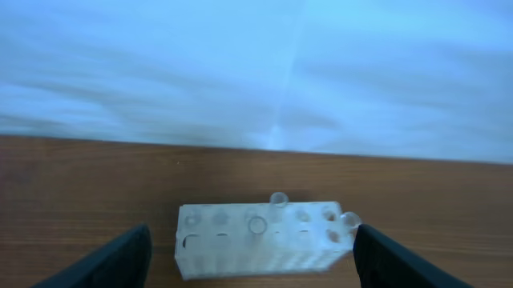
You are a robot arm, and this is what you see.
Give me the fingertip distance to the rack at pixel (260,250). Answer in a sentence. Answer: Measured at the fingertips, my distance to the rack at pixel (260,250) is 7.9 inches.
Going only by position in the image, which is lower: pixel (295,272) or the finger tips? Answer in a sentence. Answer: Pixel (295,272) is lower in the image.
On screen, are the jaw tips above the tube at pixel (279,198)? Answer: No.
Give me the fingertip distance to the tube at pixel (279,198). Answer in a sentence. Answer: Measured at the fingertips, my distance to the tube at pixel (279,198) is 8.4 inches.
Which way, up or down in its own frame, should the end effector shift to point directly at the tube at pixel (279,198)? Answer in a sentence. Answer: In the gripper's own frame, pointing straight at the tube at pixel (279,198) requires the gripper to move down.
